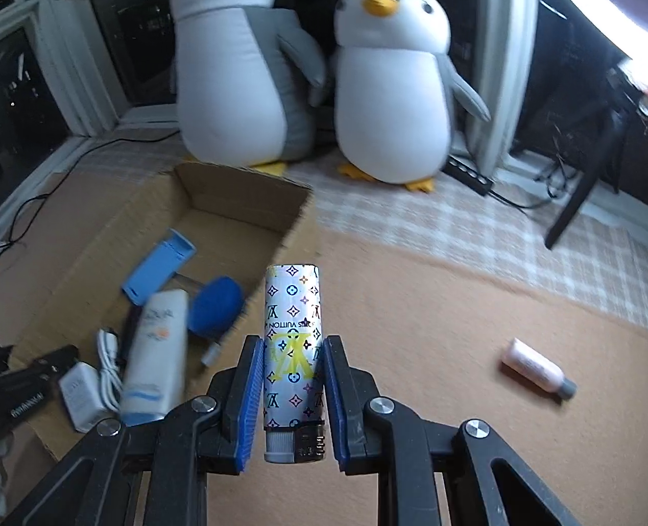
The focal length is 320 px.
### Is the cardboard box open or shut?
Open

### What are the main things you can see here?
There are two penguin plush toys, a cardboard box of small items, a patterned lighter, a small tube with a dark cap, a checked cloth and a black gripper.

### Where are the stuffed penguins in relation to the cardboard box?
They are sitting on the checked cloth just behind the box.

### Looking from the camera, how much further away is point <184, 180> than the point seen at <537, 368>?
11.3 centimetres.

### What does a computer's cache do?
Keeps frequently used data quickly accessible

